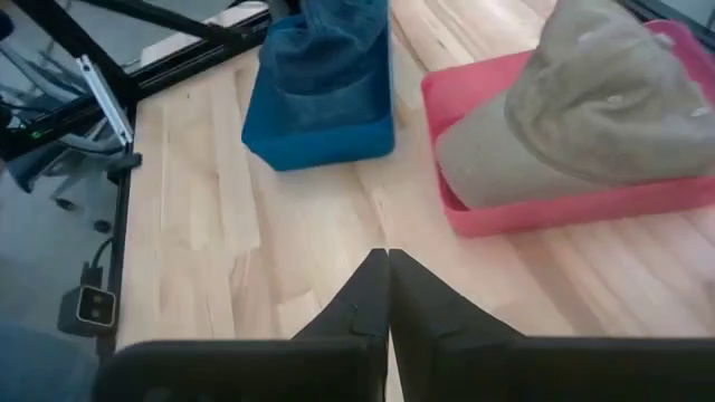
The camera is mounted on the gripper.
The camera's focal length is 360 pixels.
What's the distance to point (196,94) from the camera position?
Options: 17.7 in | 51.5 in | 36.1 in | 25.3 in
25.3 in
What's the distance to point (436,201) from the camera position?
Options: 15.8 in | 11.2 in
15.8 in
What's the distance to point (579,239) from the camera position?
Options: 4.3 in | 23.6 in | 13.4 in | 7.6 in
13.4 in
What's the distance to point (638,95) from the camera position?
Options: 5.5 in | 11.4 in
11.4 in
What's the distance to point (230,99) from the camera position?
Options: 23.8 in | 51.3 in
23.8 in
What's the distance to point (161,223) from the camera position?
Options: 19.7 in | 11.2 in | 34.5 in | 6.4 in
19.7 in
